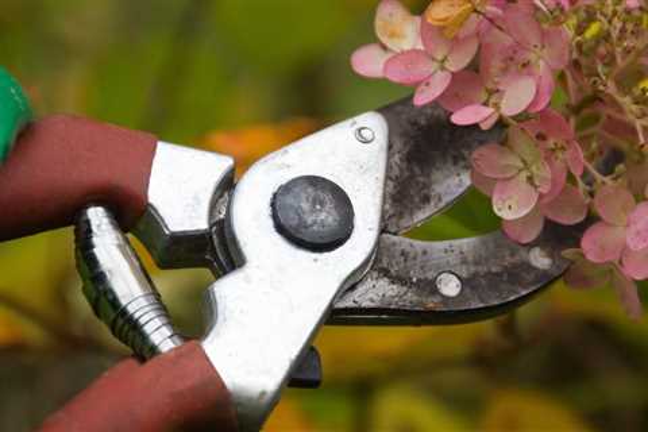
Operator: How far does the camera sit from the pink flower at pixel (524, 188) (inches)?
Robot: roughly 21.4 in
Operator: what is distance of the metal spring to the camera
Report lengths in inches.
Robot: roughly 20.8 in
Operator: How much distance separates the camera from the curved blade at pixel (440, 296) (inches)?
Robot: roughly 21.8 in
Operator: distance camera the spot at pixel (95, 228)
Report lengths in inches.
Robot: roughly 21.1 in
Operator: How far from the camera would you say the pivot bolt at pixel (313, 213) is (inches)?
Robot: roughly 21.7 in
